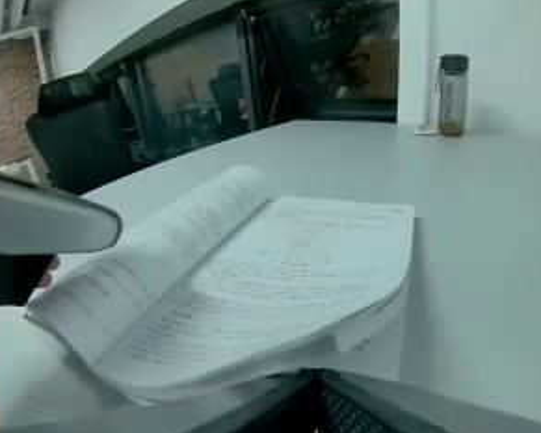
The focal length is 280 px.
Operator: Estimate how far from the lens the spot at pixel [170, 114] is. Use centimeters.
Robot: I'd estimate 242 centimeters.
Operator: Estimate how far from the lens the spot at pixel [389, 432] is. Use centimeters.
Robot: I'd estimate 6 centimeters.
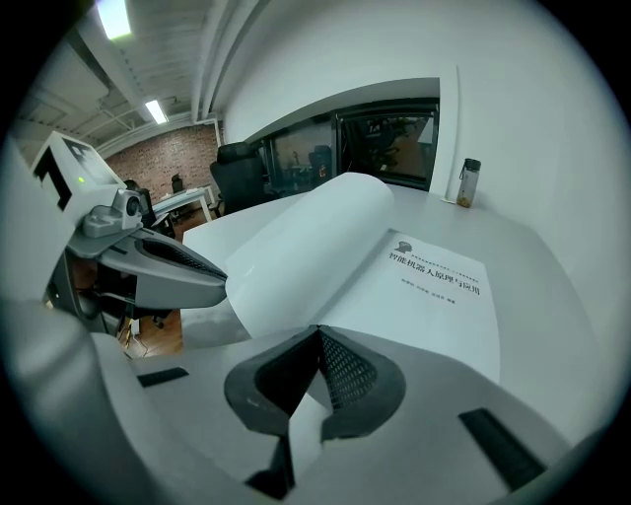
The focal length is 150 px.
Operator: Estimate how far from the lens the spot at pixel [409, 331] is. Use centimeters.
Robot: I'd estimate 12 centimeters.
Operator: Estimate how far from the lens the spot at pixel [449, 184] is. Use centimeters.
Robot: I'd estimate 56 centimeters.
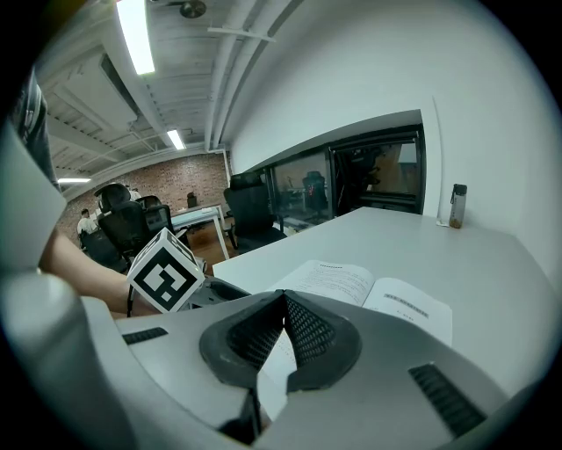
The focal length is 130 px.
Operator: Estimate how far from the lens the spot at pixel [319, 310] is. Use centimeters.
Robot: I'd estimate 7 centimeters.
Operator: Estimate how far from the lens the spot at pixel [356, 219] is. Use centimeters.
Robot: I'd estimate 66 centimeters.
